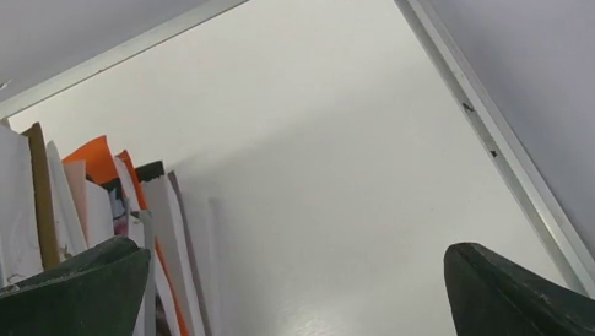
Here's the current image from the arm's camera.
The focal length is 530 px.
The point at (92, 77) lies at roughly 56 cm from the camera.
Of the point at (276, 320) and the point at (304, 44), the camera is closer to the point at (276, 320).
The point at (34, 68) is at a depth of 56 cm.
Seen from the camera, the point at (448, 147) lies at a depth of 48 cm.
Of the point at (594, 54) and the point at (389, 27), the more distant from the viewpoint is the point at (389, 27).
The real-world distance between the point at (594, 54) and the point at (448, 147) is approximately 15 cm.
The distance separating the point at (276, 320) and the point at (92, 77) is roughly 32 cm.
